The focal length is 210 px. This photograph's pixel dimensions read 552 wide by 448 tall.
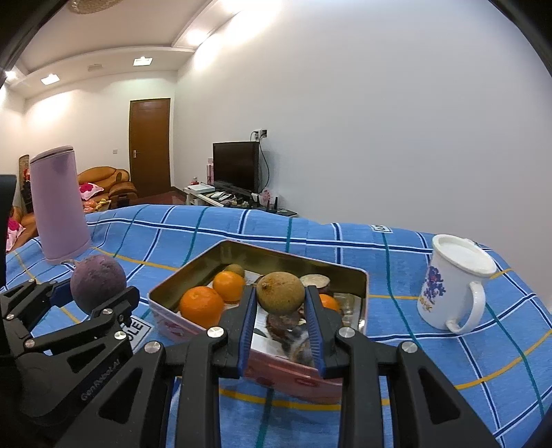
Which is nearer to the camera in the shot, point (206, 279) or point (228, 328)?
point (228, 328)

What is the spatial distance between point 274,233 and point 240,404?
0.245 m

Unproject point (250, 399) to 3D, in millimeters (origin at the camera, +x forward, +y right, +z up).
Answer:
(134, -23, -132)

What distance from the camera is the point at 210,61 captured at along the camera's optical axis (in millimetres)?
2118

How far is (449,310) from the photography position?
17.9 cm

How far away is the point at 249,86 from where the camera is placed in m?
1.718

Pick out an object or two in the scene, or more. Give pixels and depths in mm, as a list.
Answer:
- round brown fruit (281, 292): 108 mm

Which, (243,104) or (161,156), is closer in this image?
(243,104)

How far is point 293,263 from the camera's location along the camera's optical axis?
27.0 centimetres

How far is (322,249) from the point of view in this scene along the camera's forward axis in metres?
0.307

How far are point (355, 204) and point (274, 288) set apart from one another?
129.3 cm

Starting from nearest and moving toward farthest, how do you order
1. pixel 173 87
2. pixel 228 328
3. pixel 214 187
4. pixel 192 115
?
pixel 228 328, pixel 214 187, pixel 192 115, pixel 173 87

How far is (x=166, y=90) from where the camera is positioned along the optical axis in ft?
10.510

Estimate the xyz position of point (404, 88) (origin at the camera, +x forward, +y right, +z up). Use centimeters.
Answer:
(80.6, 70.9, 83.7)

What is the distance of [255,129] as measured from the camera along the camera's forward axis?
1.803 meters

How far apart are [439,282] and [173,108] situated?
488.8 centimetres

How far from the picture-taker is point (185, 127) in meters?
3.068

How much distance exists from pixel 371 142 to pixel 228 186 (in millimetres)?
1432
